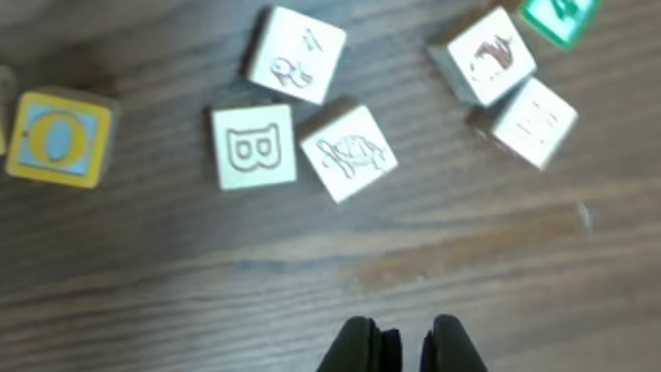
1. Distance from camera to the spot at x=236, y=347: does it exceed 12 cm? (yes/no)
Yes.
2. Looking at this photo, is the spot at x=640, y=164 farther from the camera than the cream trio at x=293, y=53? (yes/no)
Yes.
